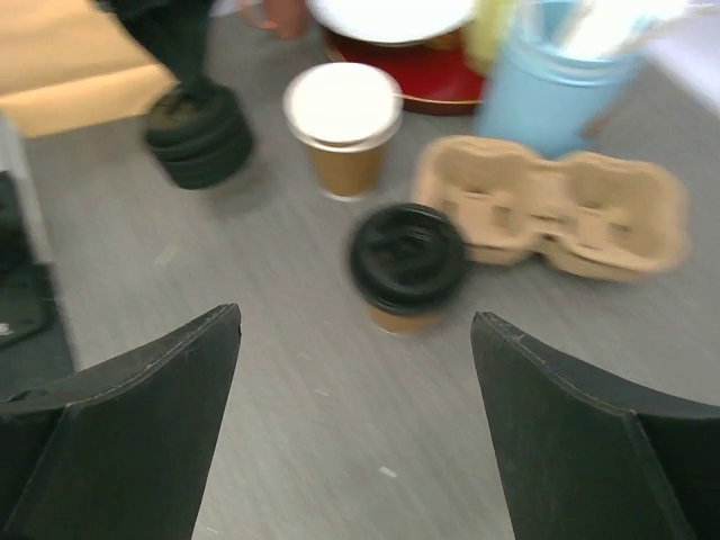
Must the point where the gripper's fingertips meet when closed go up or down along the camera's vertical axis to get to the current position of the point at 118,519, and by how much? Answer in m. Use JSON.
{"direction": "down", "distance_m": 0.028}

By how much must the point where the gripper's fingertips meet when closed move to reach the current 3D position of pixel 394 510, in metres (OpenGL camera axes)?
(0.027, -0.159, -0.173)

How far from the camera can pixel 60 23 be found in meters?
0.40

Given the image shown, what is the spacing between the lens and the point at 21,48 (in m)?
0.41

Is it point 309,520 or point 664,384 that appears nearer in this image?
point 309,520

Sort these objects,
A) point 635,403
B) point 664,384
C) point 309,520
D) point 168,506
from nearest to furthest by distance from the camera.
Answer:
point 635,403 < point 168,506 < point 309,520 < point 664,384

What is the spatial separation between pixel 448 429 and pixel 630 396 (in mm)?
289

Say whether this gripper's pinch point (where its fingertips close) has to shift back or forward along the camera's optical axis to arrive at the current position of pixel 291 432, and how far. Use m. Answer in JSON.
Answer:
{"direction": "forward", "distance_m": 0.198}

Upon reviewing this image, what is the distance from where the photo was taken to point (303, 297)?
39.8cm

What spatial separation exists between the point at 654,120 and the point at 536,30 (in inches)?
8.79

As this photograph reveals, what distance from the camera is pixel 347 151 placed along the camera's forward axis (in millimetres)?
356

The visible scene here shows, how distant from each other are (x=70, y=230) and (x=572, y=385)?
486mm

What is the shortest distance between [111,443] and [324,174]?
350mm

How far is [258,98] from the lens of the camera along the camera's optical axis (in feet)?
1.67

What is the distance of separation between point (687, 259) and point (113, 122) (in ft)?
2.02

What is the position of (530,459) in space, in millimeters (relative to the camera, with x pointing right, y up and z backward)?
(38, -43, -99)

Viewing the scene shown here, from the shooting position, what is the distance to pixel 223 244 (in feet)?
1.39

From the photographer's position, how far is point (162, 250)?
0.42 metres

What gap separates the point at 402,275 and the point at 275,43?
0.41m

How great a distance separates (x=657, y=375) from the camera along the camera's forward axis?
0.36 metres

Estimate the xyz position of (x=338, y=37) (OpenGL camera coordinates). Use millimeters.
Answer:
(-29, 282, -532)

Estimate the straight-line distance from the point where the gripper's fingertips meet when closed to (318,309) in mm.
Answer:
247

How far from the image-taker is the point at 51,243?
429 mm

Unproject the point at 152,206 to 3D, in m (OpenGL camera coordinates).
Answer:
(-0.213, 0.064, -0.445)

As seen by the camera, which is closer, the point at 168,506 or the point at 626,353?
the point at 168,506

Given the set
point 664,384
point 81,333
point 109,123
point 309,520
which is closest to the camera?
point 309,520
